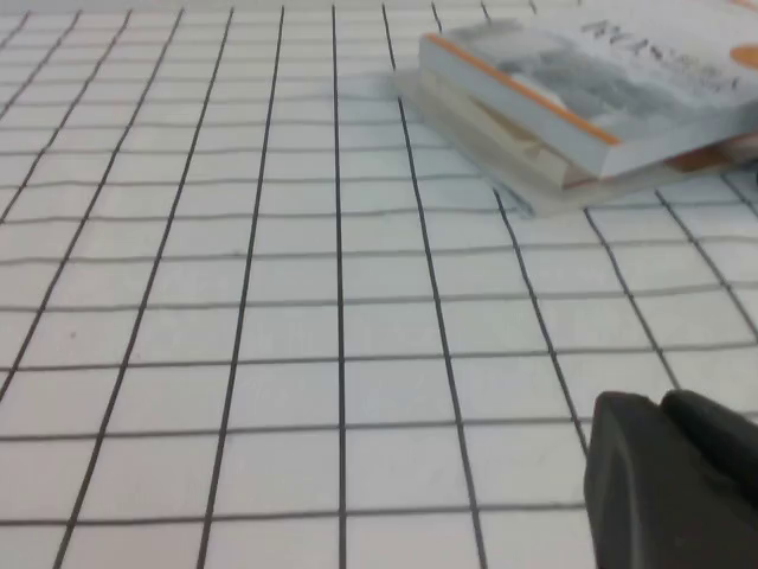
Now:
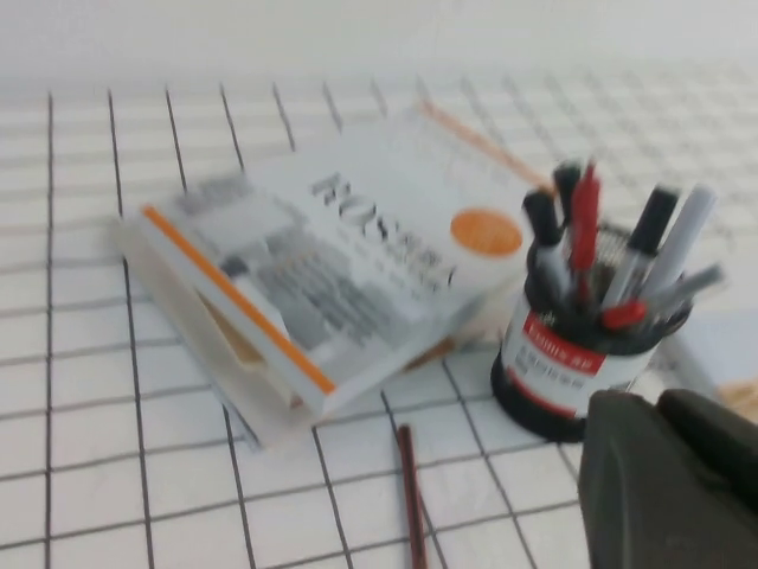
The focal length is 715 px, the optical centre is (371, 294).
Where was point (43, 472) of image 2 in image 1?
[334, 215]
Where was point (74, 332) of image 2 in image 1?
[357, 137]
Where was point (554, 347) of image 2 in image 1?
out of view
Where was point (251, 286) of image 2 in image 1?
[527, 79]
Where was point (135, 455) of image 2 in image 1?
[415, 210]
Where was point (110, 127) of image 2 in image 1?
[383, 21]
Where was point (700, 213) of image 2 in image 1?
out of view
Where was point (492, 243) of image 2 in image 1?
out of view
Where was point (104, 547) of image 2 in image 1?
[390, 263]
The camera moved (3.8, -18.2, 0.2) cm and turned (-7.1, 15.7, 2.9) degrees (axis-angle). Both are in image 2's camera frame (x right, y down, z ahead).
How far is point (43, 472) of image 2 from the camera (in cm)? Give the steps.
In image 1: (334, 215)
Lens distortion: small
Corrected for the turn = (334, 215) rotated by (7.1, -15.7, -2.9) degrees = (119, 123)
Shift in y = 123 - 472 = -349 px
Pixels from centre = 123 - 294 = -171 px
Depth = (focal length * move down - pixels from centre * move ahead) / shift = (715 * (-18.2) - (-171) * 0.2) / (-349) = (-13013 - (-34.2)) / (-349) = -12978.8 / (-349) = 37.2 cm
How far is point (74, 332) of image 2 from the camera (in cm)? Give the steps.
In image 1: (357, 137)
Lens distortion: small
Corrected for the turn = (357, 137) rotated by (7.1, -15.7, -2.9) degrees = (139, 37)
Shift in y = 37 - 332 = -295 px
Pixels from centre = 37 - 294 = -257 px
Depth = (focal length * move down - pixels from centre * move ahead) / shift = (715 * (-18.2) - (-257) * 0.2) / (-295) = (-13013 - (-51.4)) / (-295) = -12961.6 / (-295) = 43.9 cm
